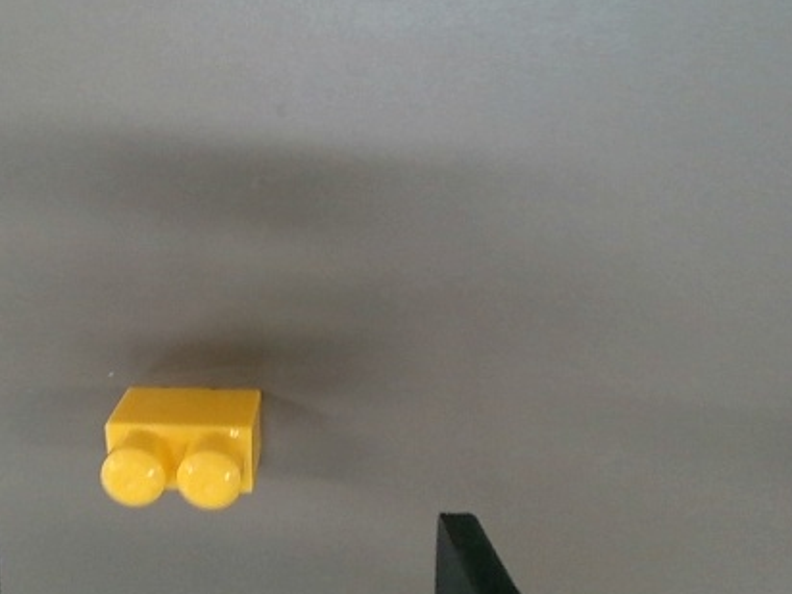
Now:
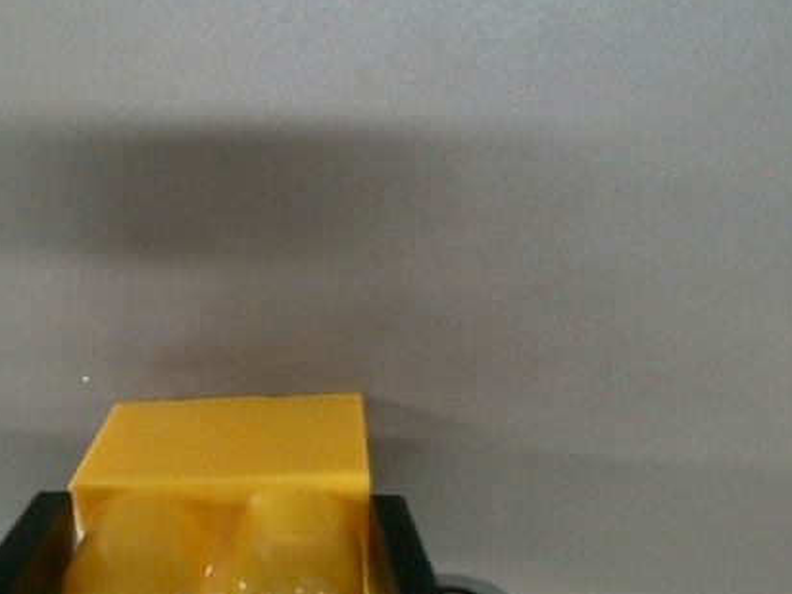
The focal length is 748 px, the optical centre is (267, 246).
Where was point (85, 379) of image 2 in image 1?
[112, 372]
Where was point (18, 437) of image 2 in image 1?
[74, 402]
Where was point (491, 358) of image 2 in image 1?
[326, 372]
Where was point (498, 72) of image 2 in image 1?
[328, 229]
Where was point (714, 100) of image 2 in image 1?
[435, 249]
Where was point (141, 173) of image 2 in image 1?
[148, 268]
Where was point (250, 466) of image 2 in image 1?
[194, 418]
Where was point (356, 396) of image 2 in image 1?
[257, 391]
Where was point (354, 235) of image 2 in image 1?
[255, 305]
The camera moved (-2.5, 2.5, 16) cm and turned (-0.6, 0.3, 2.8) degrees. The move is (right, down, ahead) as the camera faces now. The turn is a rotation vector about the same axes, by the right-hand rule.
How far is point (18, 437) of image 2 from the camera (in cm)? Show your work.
Same point in image 1: (74, 402)
Lens distortion: small
Corrected for the turn = (74, 402) rotated by (0.6, -0.3, -2.8) degrees = (78, 403)
Parallax in x = 78 - 18 = 60 px
Pixels from centre = 78 - 267 = -189 px
Depth = (focal length * move right - pixels from centre * move ahead) / parallax = (748 * (-2.5) - (-189) * 16) / 60 = (-1870 - (-3024)) / 60 = 1154 / 60 = 19.2 cm
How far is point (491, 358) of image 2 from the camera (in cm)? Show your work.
Same point in image 1: (326, 372)
Lens distortion: small
Corrected for the turn = (326, 372) rotated by (0.6, -0.3, -2.8) degrees = (328, 361)
Parallax in x = 328 - 491 = -163 px
Pixels from centre = 328 - 267 = 61 px
Depth = (focal length * move right - pixels from centre * move ahead) / parallax = (748 * (-2.5) - 61 * 16) / (-163) = (-1870 - 976) / (-163) = -2846 / (-163) = 17.5 cm
